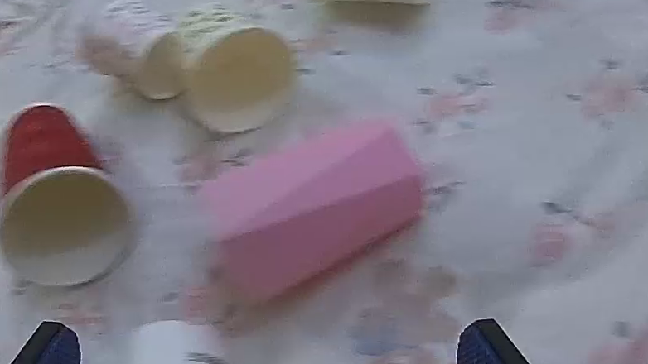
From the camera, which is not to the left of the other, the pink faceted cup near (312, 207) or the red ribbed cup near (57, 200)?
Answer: the pink faceted cup
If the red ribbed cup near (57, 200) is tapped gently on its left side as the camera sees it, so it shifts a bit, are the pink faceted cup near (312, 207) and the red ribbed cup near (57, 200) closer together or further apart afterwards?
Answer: closer together
